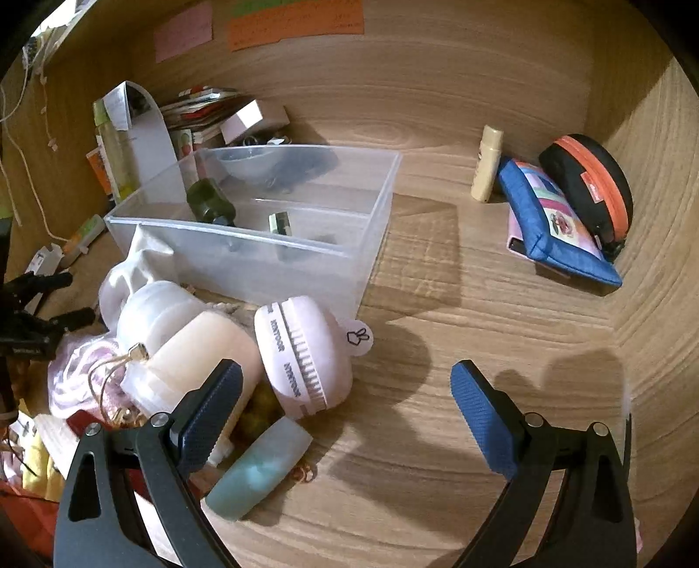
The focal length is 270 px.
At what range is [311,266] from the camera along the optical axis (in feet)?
0.489

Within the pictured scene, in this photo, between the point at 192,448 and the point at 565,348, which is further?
the point at 565,348

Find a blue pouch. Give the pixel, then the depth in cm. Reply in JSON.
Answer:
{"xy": [555, 223], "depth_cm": 17.7}

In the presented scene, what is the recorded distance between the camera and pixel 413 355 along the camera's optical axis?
170 millimetres

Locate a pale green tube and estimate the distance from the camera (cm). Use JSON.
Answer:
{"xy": [260, 470], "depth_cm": 10.3}

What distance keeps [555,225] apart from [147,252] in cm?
33.0

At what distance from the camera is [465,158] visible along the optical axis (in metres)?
0.316

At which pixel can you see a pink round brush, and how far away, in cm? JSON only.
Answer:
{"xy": [304, 356], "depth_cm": 11.1}

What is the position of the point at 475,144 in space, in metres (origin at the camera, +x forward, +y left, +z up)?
(0.297, -0.176, 0.199)

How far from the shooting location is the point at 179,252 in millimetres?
177

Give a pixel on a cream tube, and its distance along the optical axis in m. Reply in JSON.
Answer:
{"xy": [487, 164], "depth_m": 0.267}

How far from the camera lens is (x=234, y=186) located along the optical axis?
12.37 inches

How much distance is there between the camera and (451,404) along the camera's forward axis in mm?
146

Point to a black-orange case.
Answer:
(590, 184)

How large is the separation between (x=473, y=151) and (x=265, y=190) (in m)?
0.282

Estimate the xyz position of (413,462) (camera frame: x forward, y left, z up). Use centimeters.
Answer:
(12.3, -3.7, -9.4)

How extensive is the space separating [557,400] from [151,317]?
26.0cm

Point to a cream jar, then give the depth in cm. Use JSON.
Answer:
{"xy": [197, 350], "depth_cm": 11.1}

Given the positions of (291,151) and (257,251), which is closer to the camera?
(257,251)

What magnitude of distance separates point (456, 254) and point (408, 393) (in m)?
0.145

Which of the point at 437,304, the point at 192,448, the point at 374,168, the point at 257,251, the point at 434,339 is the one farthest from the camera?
the point at 374,168

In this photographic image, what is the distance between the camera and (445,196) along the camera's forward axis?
31.9cm

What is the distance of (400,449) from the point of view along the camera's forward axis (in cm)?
12.9
